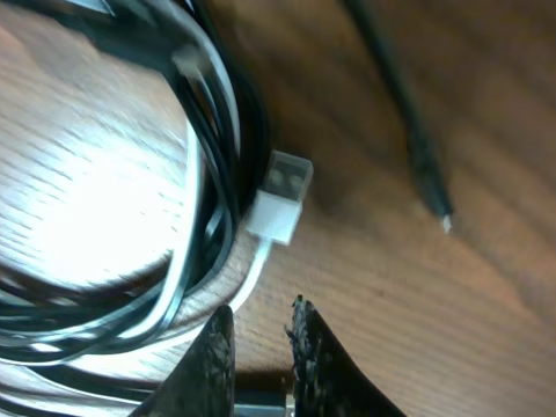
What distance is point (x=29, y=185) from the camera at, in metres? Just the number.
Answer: 0.105
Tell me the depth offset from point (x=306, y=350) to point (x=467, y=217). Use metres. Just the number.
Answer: 0.052
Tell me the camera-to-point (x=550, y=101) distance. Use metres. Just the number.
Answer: 0.114
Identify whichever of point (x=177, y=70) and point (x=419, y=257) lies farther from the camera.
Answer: point (x=419, y=257)
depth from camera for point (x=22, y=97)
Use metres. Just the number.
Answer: 0.097
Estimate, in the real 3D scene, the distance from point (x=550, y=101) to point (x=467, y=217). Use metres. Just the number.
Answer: 0.040
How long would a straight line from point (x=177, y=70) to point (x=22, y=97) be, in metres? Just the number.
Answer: 0.043
